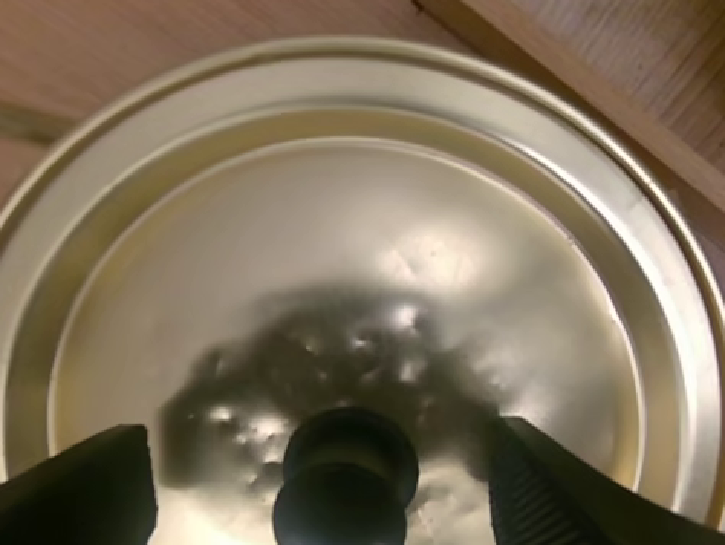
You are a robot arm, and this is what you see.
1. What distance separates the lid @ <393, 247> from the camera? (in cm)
12.3 cm.
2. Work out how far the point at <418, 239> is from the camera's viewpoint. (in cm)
12.3 cm.
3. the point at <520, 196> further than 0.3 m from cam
No.
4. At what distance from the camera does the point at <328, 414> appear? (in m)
0.124 m.
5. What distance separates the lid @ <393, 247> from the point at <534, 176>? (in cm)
3.2 cm.
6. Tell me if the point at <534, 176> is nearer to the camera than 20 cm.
Yes.
